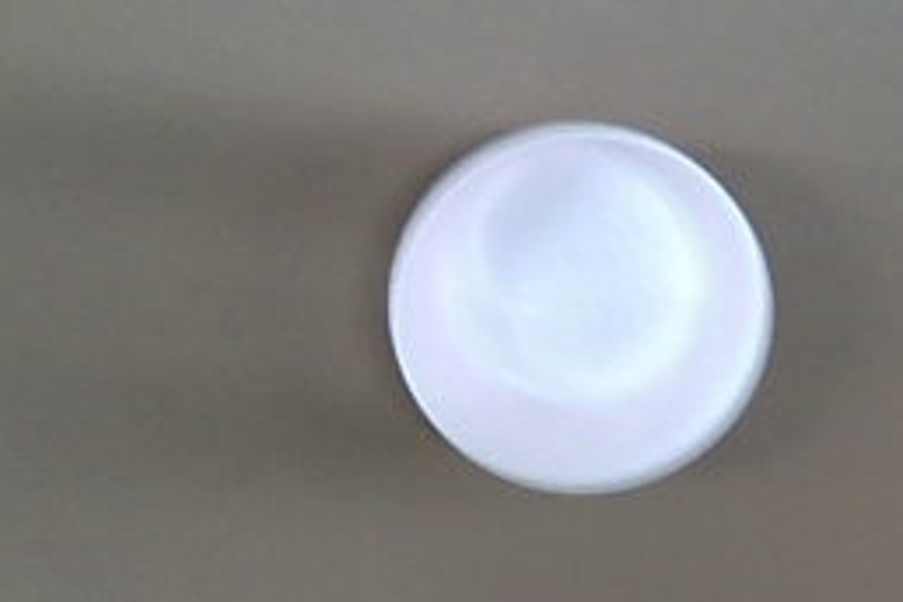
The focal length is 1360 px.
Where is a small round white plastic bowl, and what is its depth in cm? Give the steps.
Pixel: (582, 299)
Edge pixels: (390, 308), (771, 308)
Size in the image = 771 - 390 = 381 px
Real size ~ 12.7 cm
Distance from the camera = focal length * real size / size in the image = 1360 * 12.7 / 381 = 45.3 cm
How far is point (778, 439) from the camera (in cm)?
49.4
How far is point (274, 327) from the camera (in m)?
0.468
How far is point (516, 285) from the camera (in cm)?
46.7
